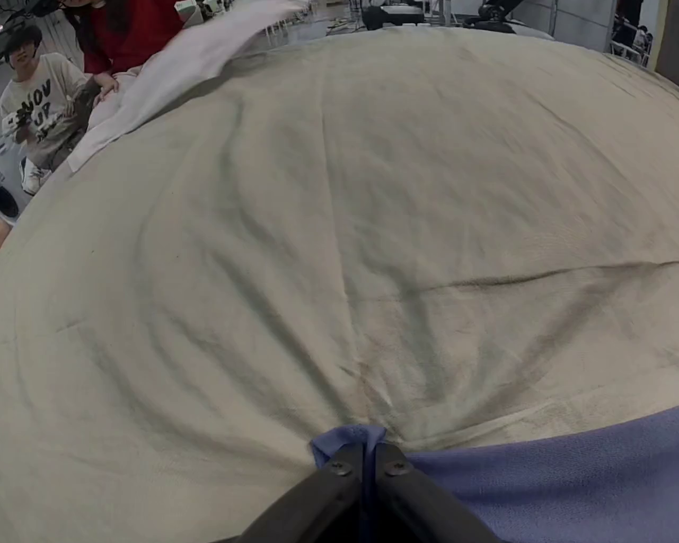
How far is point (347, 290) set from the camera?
5.38 inches

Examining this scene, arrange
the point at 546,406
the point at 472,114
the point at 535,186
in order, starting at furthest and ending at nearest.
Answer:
1. the point at 472,114
2. the point at 535,186
3. the point at 546,406

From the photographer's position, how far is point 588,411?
0.090m

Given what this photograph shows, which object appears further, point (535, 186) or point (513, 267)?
point (535, 186)

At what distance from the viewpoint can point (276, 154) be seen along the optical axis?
0.742 feet

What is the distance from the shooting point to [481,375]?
10.6 cm

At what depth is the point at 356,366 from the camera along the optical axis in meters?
0.117

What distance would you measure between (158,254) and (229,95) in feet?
1.106

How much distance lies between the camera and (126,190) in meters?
0.272

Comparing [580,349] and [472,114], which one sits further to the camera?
[472,114]

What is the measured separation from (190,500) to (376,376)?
4.34 inches

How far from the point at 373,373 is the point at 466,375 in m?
0.038

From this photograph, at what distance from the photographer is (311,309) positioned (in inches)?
5.30

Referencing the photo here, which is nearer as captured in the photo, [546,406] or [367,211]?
[546,406]

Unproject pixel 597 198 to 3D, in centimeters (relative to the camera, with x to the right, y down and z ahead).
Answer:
(16.7, -5.6, 14.8)

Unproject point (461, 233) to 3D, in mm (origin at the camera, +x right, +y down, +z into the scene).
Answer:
(62, -21, 145)

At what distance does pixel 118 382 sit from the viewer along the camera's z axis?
132 millimetres

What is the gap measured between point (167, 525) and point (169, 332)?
0.101 m

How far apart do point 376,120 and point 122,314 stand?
0.775ft

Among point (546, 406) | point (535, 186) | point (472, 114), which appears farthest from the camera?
point (472, 114)

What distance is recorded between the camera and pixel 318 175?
0.195 metres

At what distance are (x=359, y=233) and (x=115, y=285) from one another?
6.74 inches

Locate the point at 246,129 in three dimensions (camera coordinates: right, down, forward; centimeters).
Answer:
(-9.4, -14.4, 27.7)
